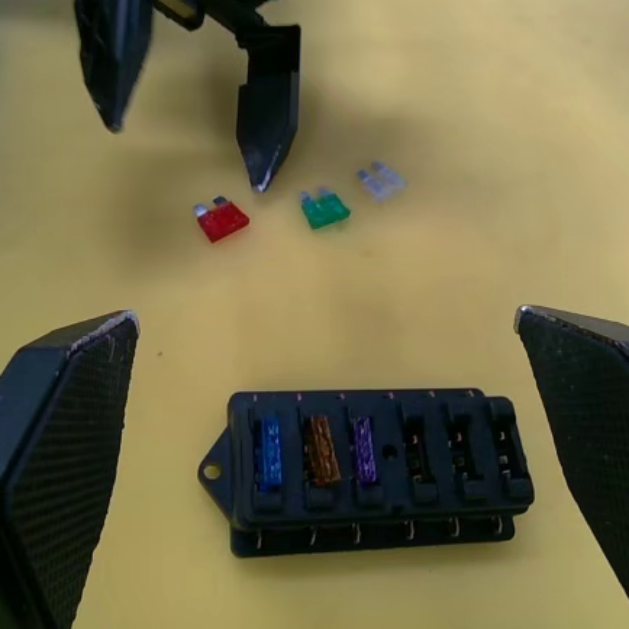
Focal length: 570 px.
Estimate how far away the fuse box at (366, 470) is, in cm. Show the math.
Actual size ~ 10.2 cm
Opposite edges: (199, 476), (525, 465)
Apparent size = sqrt((525 - 199)**2 + (476 - 465)**2) = 326 px
Depth = focal length * actual size / apparent size = 570 * 10.2 / 326 = 17.8 cm
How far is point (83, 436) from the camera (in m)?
0.076
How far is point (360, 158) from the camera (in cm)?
26.5
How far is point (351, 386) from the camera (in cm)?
21.2
